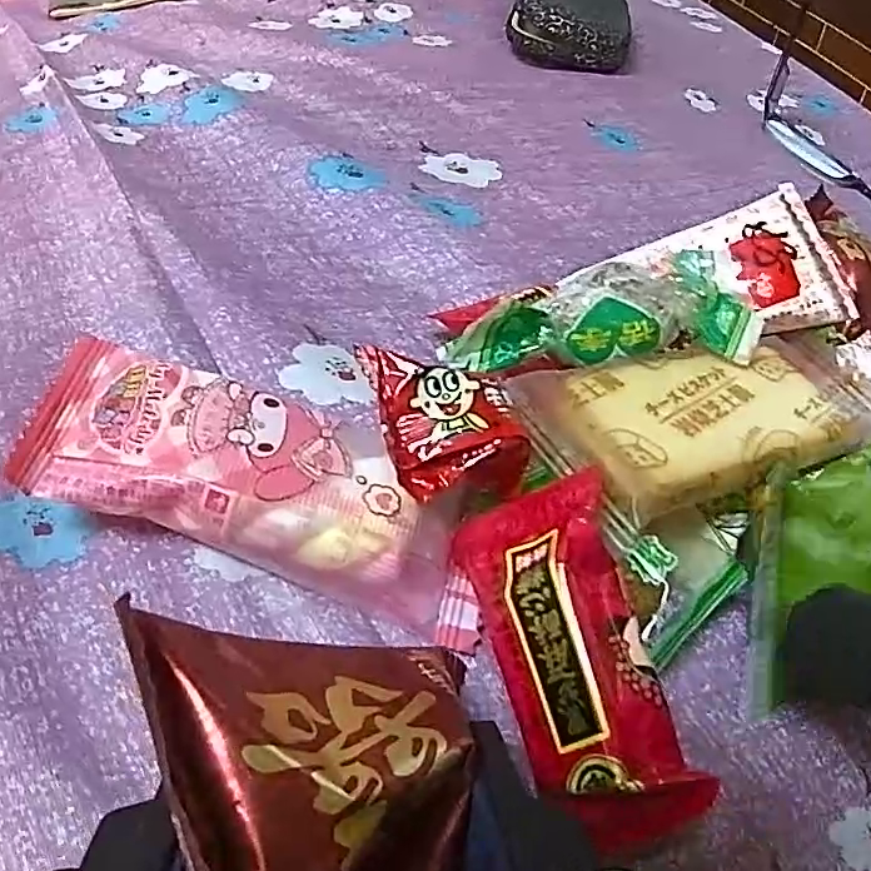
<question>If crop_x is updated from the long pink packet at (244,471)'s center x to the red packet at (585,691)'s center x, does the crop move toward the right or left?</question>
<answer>Right.</answer>
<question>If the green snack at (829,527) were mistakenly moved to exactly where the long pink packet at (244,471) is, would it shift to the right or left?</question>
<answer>Left.</answer>
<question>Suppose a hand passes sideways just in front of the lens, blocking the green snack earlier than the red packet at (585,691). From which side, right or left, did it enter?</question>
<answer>Right.</answer>
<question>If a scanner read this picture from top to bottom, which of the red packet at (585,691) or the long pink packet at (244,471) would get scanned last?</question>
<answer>The red packet.</answer>
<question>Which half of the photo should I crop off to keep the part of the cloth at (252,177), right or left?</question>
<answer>Right.</answer>
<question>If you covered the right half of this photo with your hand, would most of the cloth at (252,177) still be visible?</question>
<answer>Yes.</answer>
